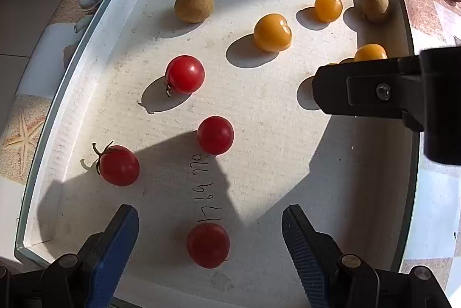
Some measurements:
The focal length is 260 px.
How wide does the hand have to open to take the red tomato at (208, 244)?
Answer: Something like 2.2 cm.
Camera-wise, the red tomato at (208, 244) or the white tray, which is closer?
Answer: It looks like the red tomato is nearer.
